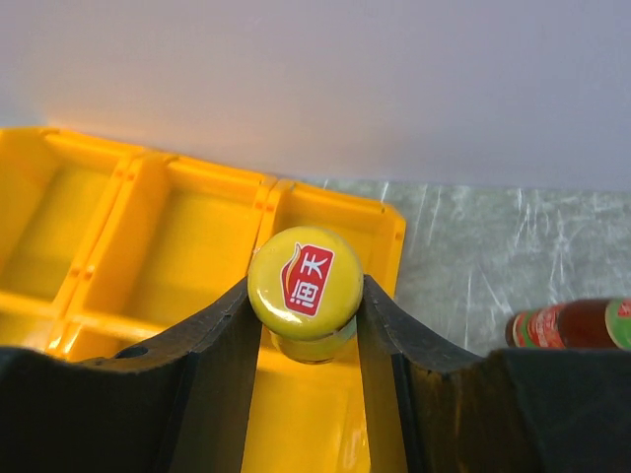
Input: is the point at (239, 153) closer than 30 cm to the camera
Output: nope
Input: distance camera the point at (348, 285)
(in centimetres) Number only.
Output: 11.3
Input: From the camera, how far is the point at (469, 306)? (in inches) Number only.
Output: 15.9
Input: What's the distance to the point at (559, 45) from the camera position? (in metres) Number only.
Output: 0.266
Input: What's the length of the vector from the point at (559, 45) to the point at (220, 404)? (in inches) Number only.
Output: 12.2
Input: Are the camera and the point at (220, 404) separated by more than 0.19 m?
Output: nope
